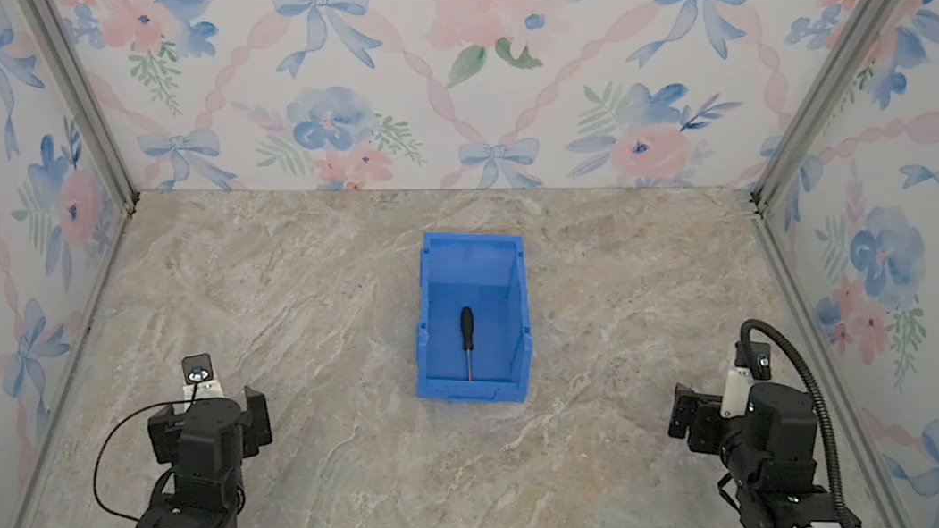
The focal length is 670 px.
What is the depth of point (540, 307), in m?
1.075
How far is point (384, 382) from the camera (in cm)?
98.9
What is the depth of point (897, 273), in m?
0.935
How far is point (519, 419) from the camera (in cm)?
95.3
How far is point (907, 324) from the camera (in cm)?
91.5
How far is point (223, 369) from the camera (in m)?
1.001
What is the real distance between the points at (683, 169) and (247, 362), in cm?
84.2
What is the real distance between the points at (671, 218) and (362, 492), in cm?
72.5
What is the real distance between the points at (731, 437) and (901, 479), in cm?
38.0
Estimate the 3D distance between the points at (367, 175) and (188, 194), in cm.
33.1
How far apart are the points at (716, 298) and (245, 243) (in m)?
0.792
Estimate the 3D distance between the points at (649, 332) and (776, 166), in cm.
41.7
